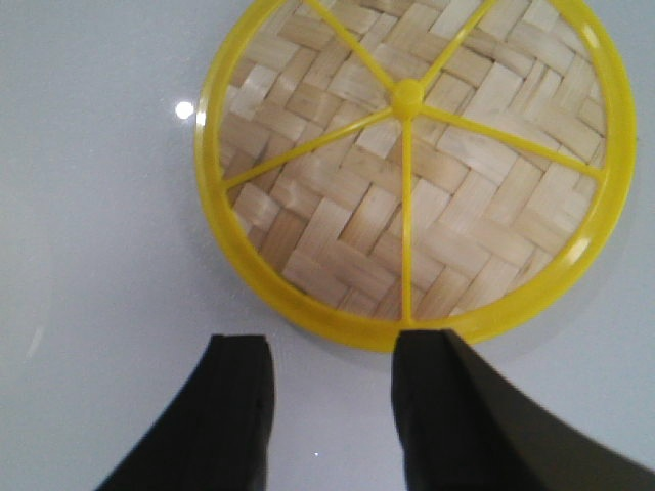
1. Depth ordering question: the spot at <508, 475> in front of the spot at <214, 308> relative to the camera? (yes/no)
Yes.
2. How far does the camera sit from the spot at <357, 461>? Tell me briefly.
24.6 cm, roughly.
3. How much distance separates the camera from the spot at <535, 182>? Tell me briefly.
Maybe 23.5 cm.
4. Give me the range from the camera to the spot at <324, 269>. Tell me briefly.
23.9 cm.
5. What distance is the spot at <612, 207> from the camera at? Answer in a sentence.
It's 23.9 cm away.
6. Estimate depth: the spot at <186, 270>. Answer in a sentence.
It's about 27.3 cm away.
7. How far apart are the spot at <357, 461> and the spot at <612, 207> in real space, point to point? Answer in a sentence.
They're about 17.2 cm apart.
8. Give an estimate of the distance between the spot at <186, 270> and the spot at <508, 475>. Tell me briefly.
22.5 cm or so.
